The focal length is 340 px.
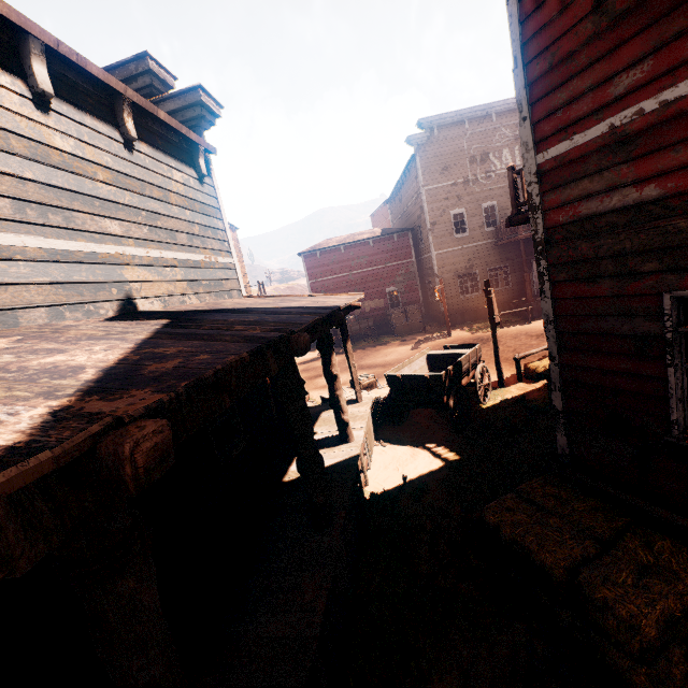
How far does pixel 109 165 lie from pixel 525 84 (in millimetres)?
5115

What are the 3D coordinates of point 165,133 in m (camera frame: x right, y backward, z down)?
(-2.89, -5.55, -3.39)

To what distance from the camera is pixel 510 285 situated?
22594 millimetres

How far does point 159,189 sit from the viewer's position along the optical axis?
5.22 m

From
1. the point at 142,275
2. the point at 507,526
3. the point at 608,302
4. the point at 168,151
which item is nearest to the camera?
the point at 608,302

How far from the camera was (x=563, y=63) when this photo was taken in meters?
3.59

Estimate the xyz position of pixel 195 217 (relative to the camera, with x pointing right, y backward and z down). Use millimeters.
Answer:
(-2607, -6023, -2212)

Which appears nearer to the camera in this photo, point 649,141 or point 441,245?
point 649,141

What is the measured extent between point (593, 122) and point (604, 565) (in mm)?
4376

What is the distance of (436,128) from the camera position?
829 inches

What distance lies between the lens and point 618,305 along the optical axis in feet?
12.1

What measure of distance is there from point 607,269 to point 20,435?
4755 mm

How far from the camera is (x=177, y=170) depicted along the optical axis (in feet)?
19.0

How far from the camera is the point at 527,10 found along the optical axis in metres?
3.78

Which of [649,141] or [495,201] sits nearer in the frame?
[649,141]

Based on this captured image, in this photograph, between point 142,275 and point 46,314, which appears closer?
point 46,314

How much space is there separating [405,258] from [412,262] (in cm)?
57

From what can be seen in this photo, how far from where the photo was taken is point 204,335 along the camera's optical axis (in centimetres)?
270

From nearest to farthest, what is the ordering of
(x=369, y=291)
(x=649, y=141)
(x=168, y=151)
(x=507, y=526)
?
(x=649, y=141) → (x=507, y=526) → (x=168, y=151) → (x=369, y=291)

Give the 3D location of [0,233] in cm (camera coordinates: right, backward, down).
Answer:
(-298, -298, -95)

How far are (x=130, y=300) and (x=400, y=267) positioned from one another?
887 inches

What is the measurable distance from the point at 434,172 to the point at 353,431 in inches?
773

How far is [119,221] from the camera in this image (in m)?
4.34
